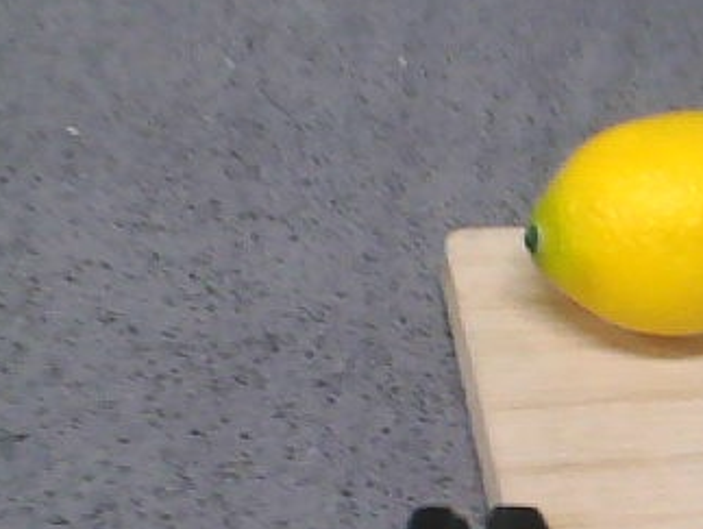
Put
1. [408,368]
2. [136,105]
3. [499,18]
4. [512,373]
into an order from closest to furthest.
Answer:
[512,373] → [408,368] → [136,105] → [499,18]

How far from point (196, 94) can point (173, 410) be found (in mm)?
162

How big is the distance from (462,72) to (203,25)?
0.374 feet

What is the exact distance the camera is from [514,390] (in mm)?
303

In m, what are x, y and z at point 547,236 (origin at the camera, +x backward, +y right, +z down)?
(-0.298, 0.055, -0.008)

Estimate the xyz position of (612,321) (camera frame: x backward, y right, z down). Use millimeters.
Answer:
(-304, 75, 16)

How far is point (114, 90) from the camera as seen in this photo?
0.437 m

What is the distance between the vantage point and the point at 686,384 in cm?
30.9

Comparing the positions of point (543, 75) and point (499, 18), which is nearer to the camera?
point (543, 75)

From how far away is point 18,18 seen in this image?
0.471 meters

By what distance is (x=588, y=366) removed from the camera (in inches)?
12.28

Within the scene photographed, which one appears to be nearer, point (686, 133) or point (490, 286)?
point (686, 133)

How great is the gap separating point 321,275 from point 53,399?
9.3 cm

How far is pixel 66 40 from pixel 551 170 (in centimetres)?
20.7

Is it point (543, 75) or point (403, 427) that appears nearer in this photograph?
point (403, 427)

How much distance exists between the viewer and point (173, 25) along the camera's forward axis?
1.563 ft

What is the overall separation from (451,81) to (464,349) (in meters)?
0.171

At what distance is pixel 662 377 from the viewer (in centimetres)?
31.1

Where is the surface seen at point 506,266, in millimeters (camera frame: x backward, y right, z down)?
(-342, 50, 1)

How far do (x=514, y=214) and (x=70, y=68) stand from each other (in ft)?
0.617

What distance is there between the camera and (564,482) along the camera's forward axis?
28.0 cm

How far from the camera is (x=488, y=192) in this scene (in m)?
0.401

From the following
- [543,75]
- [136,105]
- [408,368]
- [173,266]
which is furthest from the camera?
[543,75]
